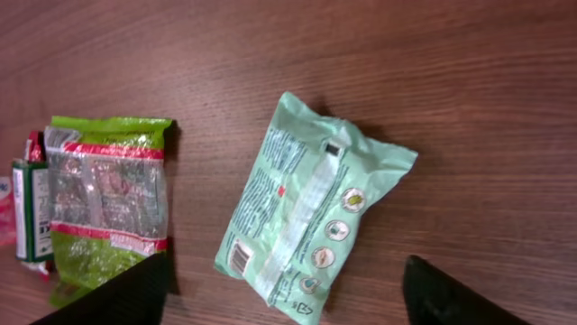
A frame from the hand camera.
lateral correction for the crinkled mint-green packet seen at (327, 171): Right.
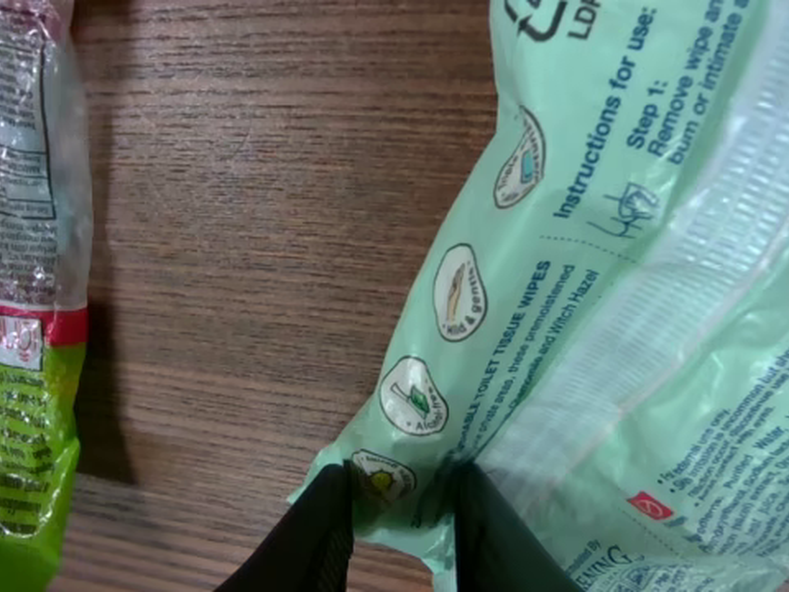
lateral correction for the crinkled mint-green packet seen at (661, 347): Right.
